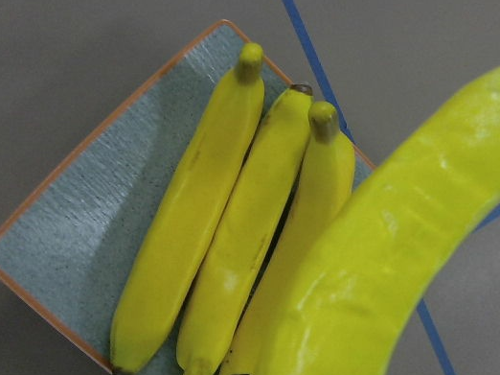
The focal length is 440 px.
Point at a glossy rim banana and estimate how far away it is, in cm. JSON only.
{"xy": [364, 276], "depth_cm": 16.1}
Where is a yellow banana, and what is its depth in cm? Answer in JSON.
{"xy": [258, 199], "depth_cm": 27.8}
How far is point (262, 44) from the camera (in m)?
0.378
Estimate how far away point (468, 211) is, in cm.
16.7
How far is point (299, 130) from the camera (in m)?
0.287
